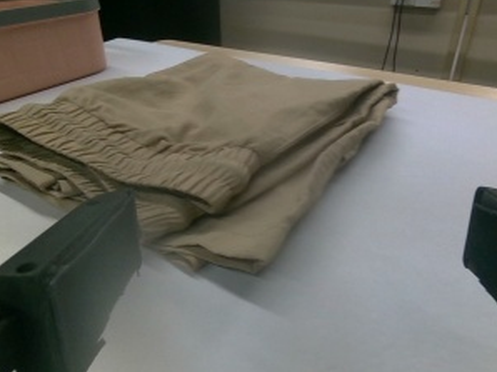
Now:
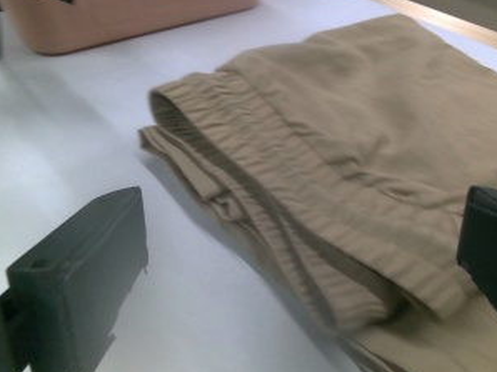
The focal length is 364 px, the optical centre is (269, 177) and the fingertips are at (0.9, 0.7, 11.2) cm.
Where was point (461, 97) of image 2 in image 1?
[257, 93]
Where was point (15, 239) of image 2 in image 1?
out of view
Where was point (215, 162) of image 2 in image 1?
[48, 160]
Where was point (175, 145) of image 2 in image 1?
[16, 160]
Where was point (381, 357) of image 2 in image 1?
[179, 246]
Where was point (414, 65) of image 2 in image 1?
[219, 79]
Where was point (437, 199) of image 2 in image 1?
[219, 145]
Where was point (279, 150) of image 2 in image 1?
[100, 142]
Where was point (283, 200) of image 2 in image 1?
[99, 168]
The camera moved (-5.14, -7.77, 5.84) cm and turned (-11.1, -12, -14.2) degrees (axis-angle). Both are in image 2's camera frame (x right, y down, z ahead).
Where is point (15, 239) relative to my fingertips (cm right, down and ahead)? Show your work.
In image 1: out of view, so can't triangulate
Estimated depth ≈ 18.4 cm
Right of the camera ≈ -13.0 cm
Down from the camera ≈ 3.1 cm
From the fingertips = (right, down, depth) − fingertips = (-13.0, 3.1, 18.4) − (0.9, 0.7, 11.2) = (-13.9, 2.4, 7.2) cm
Would closing now pinch that exact spot? no
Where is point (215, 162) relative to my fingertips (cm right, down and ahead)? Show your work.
In image 1: (48, 160)
Lens distortion: small
Without the rotation = (48, 160) rotated by (11.1, 12, 14.2) degrees = (153, 51)
Shift in y = 51 − 162 = -111 px
Pixels from centre = 51 − 177 = -126 px
Depth = (focal length × move down − pixels from centre × move ahead) / shift = (364 × (-7.77) − (-126) × 5.84) / (-111) = (-2828.28 − (-735.84)) / (-111) = -2092.44 / (-111) = 18.9 cm
Right of the camera = (x − centre x) × depth / focal length = (215 − 269) × 18.9 / 364 = -2.8 cm
Down from the camera = (y − centre y) × depth / focal length = (162 − 177) × 18.9 / 364 = -0.8 cm
From the fingertips = (right, down, depth) − fingertips = (-2.8, -0.8, 18.9) − (0.9, 0.7, 11.2) = (-3.7, -1.5, 7.7) cm
Would closing now pinch that exact spot? no
